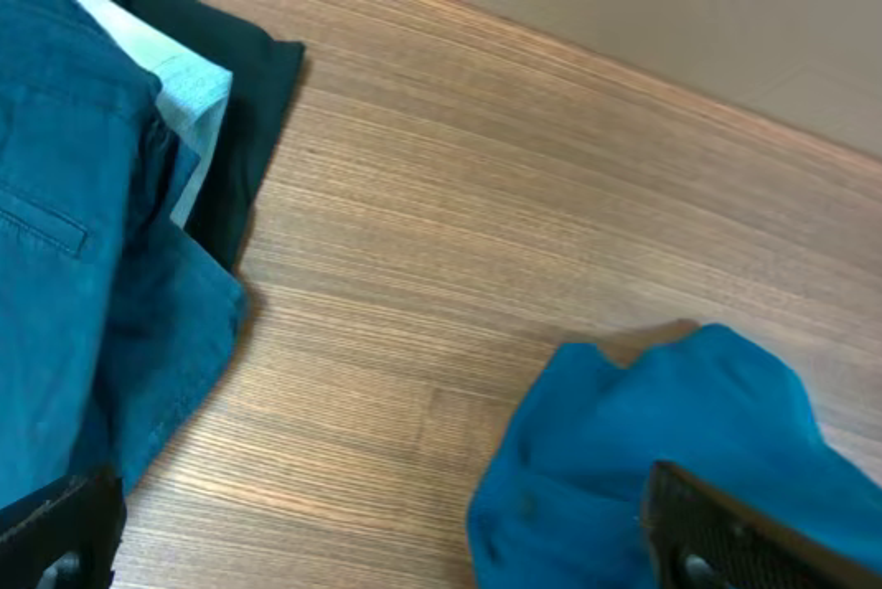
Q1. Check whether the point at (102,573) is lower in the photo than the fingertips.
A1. Yes.

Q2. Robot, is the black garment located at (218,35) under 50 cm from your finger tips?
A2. Yes.

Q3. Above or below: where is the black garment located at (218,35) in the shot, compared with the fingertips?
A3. Above.

